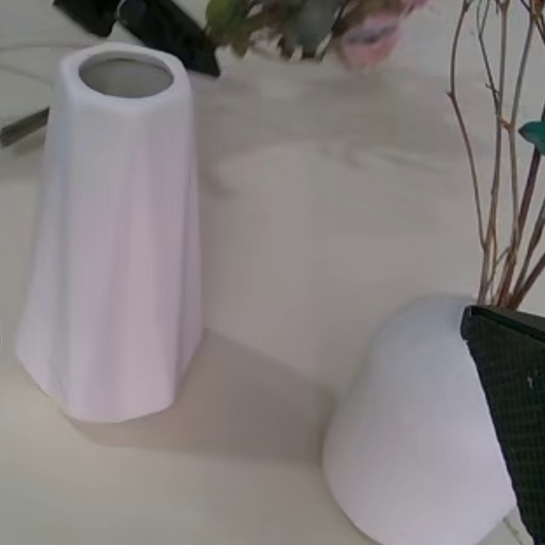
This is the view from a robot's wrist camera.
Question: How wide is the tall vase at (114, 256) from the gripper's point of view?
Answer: Around 0.061 m

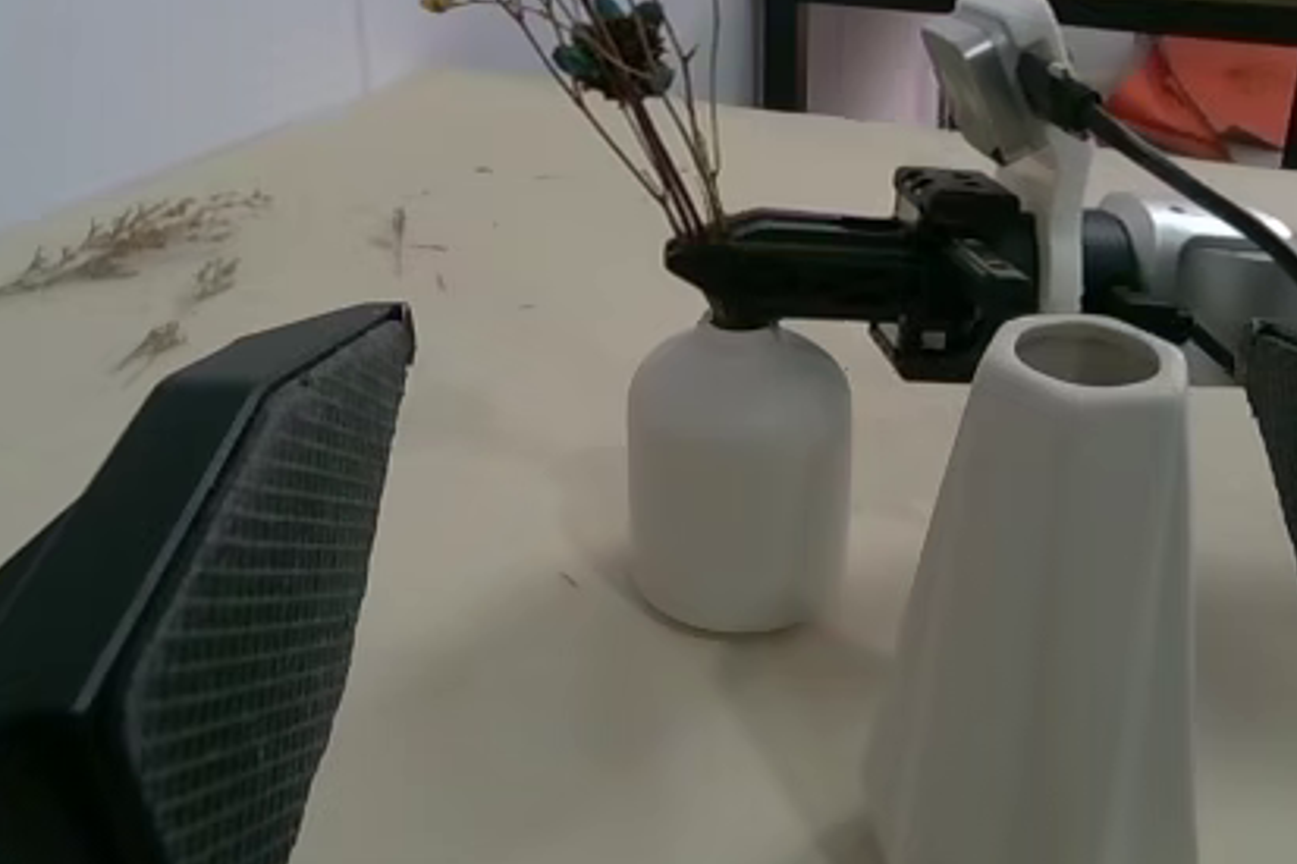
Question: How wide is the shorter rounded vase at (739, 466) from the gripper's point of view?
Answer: Around 0.067 m

